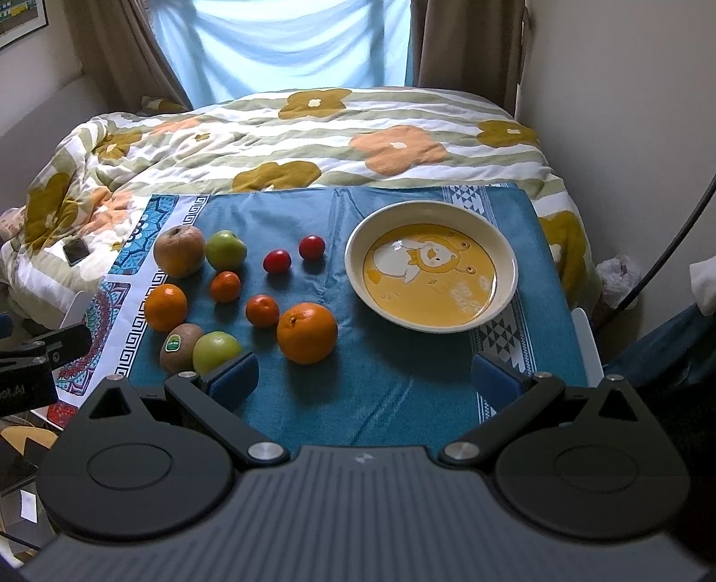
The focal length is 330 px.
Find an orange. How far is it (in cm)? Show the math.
Position in the image: (307, 332)
Edge pixels: (306, 302), (306, 364)
Span in the image = 364 - 302 = 62 px
Actual span ≈ 6.0 cm
Depth = focal length · actual span / span in the image = 330 · 6.0 / 62 = 31.9 cm
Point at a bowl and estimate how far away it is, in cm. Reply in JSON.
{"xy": [396, 249], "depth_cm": 42.1}
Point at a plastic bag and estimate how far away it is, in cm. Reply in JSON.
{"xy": [620, 273], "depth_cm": 71.5}
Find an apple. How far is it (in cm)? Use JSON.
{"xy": [177, 251], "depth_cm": 37.2}
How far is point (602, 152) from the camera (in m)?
0.79
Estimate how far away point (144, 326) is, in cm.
36.1
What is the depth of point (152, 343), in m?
0.34
